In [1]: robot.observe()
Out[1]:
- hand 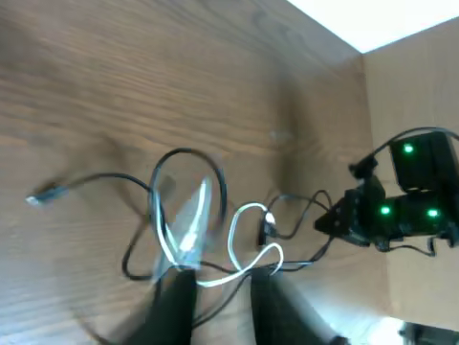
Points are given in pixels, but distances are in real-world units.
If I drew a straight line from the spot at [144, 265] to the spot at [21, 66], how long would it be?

24 cm

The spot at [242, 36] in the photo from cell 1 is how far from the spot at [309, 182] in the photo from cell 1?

32 cm

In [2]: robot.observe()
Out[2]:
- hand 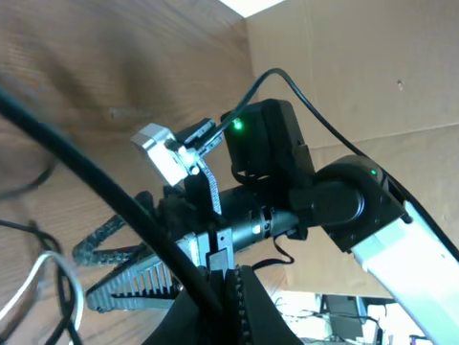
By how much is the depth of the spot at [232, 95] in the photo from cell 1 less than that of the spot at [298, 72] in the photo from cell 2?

32 cm

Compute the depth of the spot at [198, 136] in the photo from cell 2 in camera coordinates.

23 cm

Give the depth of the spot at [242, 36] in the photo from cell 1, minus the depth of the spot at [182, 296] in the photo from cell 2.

48 cm

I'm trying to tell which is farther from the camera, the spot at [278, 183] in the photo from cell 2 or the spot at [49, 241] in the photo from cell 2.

The spot at [49, 241] in the photo from cell 2

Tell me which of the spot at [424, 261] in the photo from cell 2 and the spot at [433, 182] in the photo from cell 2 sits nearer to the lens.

The spot at [424, 261] in the photo from cell 2

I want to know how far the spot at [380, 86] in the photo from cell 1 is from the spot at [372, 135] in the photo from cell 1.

15 cm

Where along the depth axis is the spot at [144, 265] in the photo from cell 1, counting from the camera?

36 cm

